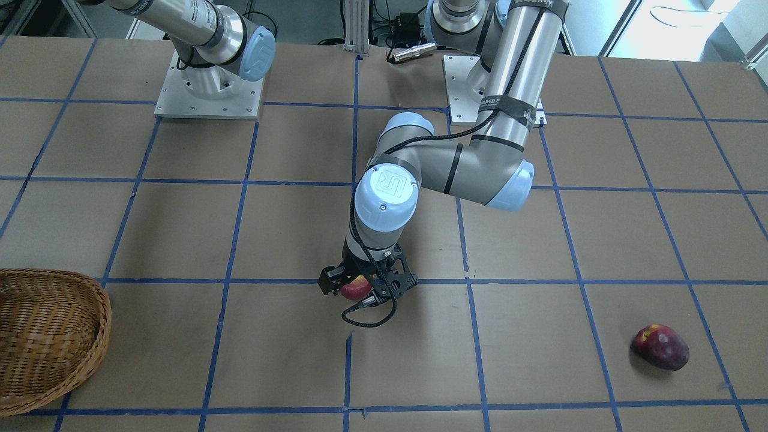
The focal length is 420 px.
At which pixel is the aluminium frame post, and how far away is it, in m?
(356, 13), 1.092 m
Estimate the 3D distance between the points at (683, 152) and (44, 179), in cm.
153.1
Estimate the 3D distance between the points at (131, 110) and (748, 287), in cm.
147.6
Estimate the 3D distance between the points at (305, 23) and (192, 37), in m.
1.698
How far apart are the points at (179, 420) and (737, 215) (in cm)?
126.1
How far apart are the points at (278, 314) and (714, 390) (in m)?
0.832
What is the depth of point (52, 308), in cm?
78.4
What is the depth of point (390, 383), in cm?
76.0
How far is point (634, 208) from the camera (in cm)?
98.1
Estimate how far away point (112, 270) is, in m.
0.837
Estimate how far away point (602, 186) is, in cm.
99.7
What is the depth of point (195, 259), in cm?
86.2
